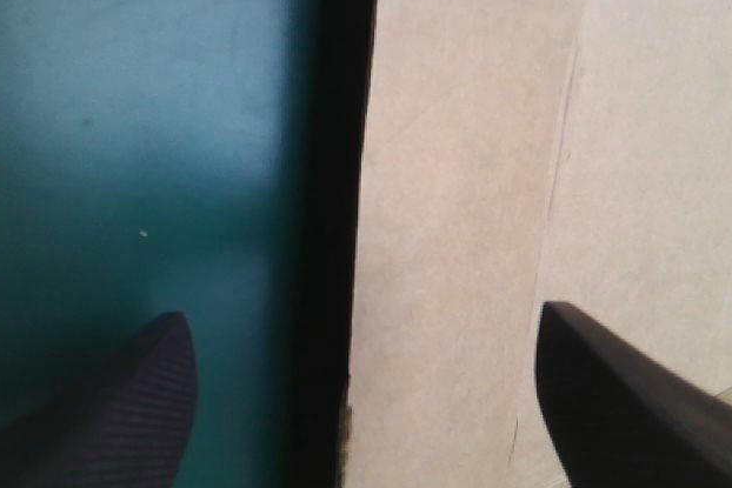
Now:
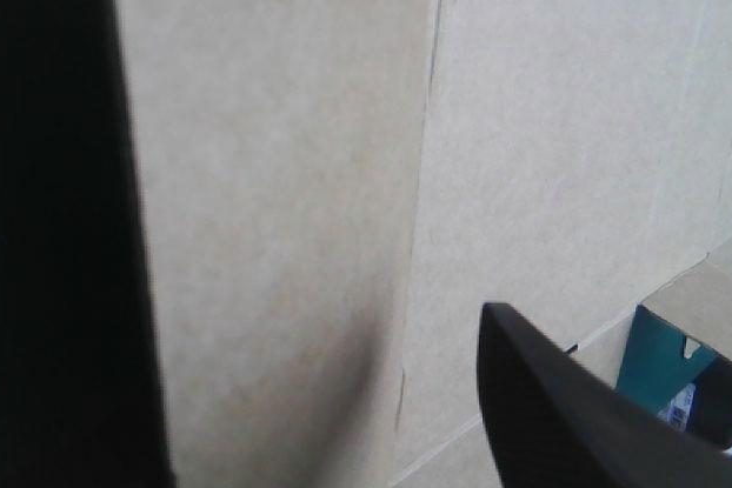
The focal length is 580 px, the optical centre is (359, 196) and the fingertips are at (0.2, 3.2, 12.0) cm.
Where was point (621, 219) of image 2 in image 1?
[696, 319]
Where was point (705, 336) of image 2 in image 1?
out of view
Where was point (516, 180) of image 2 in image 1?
[607, 281]
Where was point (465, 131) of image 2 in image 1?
[571, 244]
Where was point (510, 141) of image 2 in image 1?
[603, 252]
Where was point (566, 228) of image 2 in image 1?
[647, 323]
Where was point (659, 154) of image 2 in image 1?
[729, 267]
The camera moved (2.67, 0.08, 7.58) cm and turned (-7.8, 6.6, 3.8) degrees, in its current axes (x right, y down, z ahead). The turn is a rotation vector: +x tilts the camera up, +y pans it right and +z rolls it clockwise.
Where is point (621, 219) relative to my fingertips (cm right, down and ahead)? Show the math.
In image 1: (696, 319)
Lens distortion: small
With the camera's turn undone = (696, 319) rotated by (7.8, -6.6, -3.8) degrees = (612, 215)
Parallax in x = 612 − 621 = -9 px, too small to triangulate
Estimated depth ≈ 26.5 cm
Right of the camera ≈ 11.8 cm
Down from the camera ≈ 1.0 cm
From the fingertips = (right, down, depth) − fingertips = (11.8, 1.0, 26.5) − (0.2, 3.2, 12.0) = (11.6, -2.2, 14.5) cm
Is that point where the fingertips would close? no
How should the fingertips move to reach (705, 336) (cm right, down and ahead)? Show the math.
In image 1: out of view, so can't triangulate
Estimated depth ≈ 29.9 cm
Right of the camera ≈ 17.6 cm
Down from the camera ≈ 7.1 cm
From the fingertips = (right, down, depth) − fingertips = (17.6, 7.1, 29.9) − (0.2, 3.2, 12.0) = (17.4, 3.9, 17.9) cm
Is that point where the fingertips would close? no
